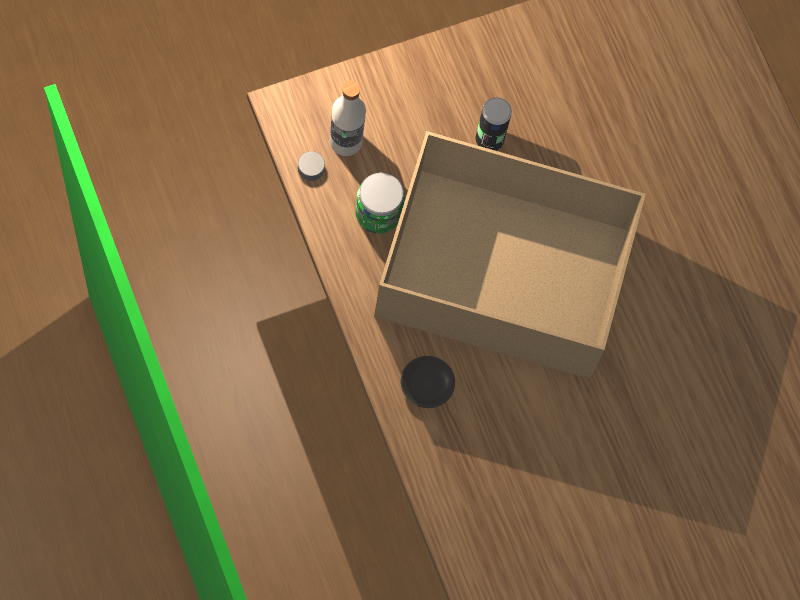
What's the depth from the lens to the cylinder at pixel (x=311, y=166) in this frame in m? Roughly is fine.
4.0 m.

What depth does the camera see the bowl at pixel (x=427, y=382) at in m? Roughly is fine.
3.9 m.

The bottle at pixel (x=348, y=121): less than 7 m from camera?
Yep.

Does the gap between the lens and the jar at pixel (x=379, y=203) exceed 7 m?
Nope.

